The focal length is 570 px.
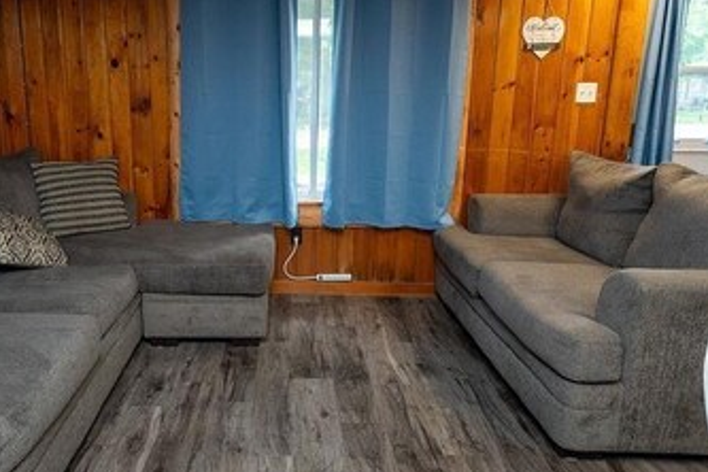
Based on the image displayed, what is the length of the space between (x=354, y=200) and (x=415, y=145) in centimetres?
50

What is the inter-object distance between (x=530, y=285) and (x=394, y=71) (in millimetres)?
1509

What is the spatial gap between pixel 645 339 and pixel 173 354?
203 cm

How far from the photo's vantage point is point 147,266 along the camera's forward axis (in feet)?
9.00

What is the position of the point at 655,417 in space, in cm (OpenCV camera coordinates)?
(105, 64, 227)

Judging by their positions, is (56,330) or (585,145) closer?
(56,330)

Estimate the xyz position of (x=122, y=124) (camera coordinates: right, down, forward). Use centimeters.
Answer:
(-146, -70, 336)

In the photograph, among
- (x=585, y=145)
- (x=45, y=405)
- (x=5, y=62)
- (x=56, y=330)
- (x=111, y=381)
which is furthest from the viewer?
(x=585, y=145)

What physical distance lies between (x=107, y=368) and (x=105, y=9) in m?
2.18

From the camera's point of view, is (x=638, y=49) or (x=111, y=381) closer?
(x=111, y=381)

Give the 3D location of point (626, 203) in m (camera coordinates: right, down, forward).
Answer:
(1.32, -0.18, 3.10)

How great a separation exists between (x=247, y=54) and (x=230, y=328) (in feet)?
5.26

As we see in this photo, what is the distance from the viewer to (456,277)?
11.0 feet

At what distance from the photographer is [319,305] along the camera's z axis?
360cm

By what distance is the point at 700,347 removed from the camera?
7.21ft

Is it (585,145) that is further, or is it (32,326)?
(585,145)

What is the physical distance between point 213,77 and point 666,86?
104 inches

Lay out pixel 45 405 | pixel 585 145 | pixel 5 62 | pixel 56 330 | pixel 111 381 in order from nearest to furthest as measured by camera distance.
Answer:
pixel 45 405 → pixel 56 330 → pixel 111 381 → pixel 5 62 → pixel 585 145

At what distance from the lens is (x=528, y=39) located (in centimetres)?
355

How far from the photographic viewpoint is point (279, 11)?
128 inches

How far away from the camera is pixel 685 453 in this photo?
92.6 inches

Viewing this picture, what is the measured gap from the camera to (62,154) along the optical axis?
3362mm

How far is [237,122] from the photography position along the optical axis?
3378 mm
